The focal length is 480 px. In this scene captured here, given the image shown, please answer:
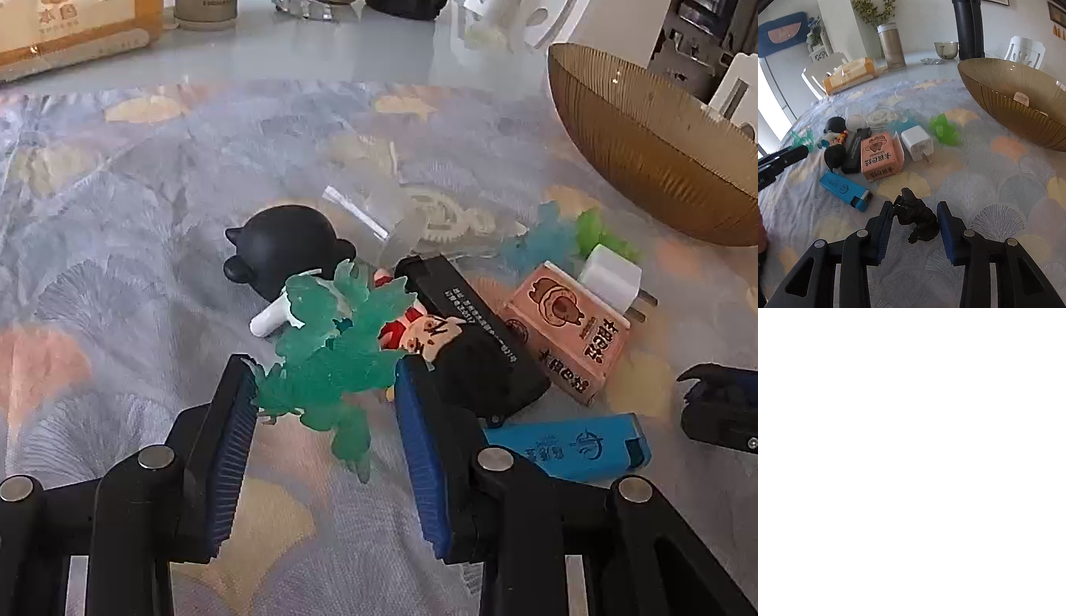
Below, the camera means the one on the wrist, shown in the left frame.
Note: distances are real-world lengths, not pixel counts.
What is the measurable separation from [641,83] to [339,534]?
0.488 metres

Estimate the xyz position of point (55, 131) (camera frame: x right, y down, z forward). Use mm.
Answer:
(-197, -104, 227)

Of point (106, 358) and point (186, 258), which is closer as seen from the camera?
point (106, 358)

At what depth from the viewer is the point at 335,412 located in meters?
0.123

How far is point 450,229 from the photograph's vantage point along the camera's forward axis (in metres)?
0.228

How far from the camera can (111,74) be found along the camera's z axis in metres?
0.292

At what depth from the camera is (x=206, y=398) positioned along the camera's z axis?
0.152 m

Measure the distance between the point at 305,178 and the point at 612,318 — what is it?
0.173m

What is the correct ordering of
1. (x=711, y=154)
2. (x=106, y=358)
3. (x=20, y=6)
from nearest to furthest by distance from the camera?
(x=106, y=358), (x=20, y=6), (x=711, y=154)

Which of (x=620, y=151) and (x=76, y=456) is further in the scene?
(x=620, y=151)

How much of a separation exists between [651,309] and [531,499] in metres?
0.222

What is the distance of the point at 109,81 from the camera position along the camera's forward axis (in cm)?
28.4

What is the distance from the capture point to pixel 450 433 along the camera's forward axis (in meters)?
0.089

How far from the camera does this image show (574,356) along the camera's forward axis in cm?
18.0

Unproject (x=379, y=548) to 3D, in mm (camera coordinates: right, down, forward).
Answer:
(2, 74, 133)

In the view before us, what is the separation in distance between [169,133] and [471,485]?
26.0cm

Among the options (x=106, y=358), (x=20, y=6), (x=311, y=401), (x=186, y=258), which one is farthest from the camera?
(x=20, y=6)

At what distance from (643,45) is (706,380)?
68.64 inches

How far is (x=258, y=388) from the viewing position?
0.115 meters

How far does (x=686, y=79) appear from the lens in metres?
3.466

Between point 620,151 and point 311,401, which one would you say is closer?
point 311,401

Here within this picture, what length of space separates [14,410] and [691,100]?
0.580 metres

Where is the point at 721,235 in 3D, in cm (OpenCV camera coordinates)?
(24.3, -4.1, 26.9)
